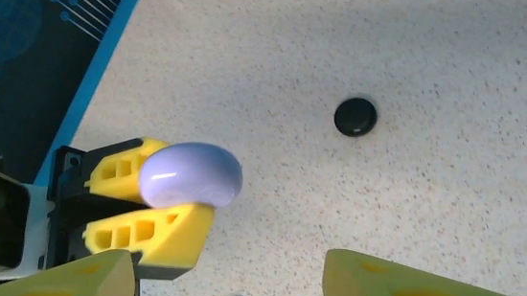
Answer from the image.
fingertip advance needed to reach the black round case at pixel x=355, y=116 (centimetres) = 33
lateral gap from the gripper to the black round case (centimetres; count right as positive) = 15
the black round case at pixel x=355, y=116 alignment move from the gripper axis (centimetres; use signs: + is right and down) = 15, 11
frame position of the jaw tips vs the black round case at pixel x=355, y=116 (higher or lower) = lower
